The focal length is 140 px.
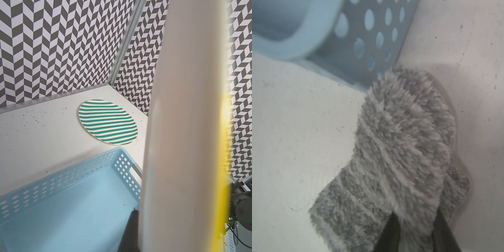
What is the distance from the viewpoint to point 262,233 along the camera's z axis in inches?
6.19

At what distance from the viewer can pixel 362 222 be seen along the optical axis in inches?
3.98

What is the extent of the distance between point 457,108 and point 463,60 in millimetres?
39

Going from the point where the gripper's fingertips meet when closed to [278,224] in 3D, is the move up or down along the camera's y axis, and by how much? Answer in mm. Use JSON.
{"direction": "down", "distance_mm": 35}

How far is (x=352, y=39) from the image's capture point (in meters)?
0.08

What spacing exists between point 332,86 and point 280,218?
127mm

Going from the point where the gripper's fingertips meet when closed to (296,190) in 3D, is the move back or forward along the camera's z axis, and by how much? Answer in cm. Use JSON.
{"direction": "forward", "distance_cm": 5.7}

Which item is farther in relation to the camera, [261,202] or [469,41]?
[261,202]

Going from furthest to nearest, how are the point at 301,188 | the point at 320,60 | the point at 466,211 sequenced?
the point at 301,188 > the point at 466,211 > the point at 320,60

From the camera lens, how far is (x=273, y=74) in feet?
0.55

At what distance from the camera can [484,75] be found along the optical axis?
0.342 feet

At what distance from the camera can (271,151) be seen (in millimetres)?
160

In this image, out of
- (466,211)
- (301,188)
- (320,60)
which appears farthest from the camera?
(301,188)

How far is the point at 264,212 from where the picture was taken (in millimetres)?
158

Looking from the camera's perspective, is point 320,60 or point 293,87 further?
point 293,87

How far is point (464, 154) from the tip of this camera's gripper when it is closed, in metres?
0.06

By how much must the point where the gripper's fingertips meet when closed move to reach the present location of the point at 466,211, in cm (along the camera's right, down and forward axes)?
(4.8, 1.0, 0.9)

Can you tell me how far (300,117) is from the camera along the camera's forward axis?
0.499ft

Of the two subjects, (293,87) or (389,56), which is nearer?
(389,56)

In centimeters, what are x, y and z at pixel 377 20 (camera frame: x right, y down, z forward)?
(0.1, -6.0, 8.8)

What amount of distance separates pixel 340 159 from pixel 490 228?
134 millimetres

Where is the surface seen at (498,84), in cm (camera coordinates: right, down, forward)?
(9.8, -3.2, 10.0)

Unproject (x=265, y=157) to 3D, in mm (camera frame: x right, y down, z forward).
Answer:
(-109, 29, 162)

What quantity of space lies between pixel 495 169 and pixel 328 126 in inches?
5.79

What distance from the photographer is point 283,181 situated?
0.502ft

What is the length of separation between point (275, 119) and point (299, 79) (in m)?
0.04

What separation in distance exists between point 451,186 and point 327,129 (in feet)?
0.39
